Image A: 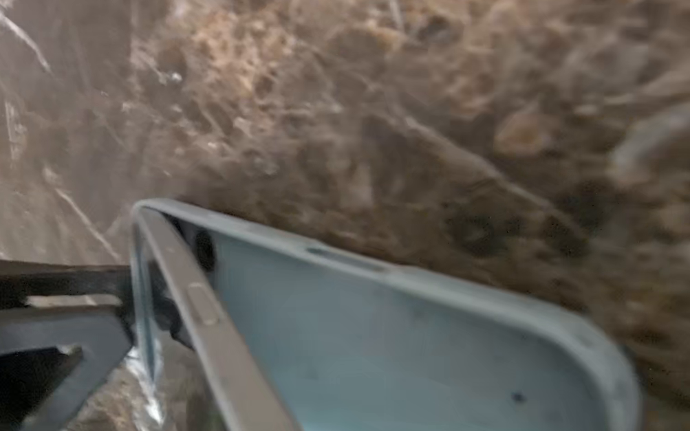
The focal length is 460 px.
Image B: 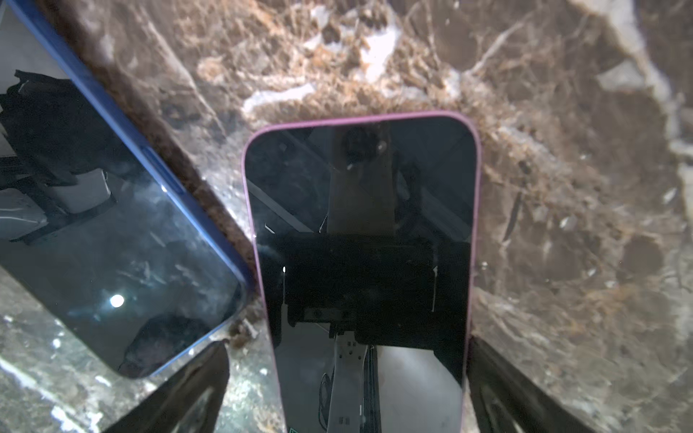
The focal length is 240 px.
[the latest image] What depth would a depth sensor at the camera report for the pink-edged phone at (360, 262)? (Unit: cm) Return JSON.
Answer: {"estimate_cm": 8.5}
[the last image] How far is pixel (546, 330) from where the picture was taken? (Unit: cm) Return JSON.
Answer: {"estimate_cm": 9.3}
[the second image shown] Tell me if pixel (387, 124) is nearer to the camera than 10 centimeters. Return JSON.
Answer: {"estimate": true}
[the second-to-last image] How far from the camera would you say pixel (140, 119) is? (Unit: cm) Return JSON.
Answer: {"estimate_cm": 16.7}
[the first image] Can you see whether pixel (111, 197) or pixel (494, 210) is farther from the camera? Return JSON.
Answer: {"estimate": "pixel (111, 197)"}
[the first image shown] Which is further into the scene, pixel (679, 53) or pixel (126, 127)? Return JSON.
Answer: {"estimate": "pixel (126, 127)"}
